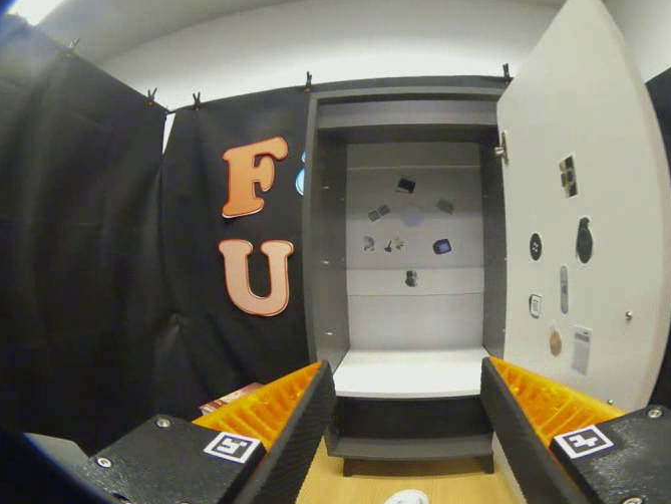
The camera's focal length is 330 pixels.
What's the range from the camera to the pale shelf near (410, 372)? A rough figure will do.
62 centimeters
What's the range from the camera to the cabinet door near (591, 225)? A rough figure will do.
22 centimeters
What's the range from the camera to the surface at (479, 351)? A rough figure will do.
70 centimeters
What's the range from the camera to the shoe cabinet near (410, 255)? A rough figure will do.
80 centimeters
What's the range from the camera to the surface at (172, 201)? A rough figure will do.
115 centimeters
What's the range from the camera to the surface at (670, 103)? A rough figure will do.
53 centimeters
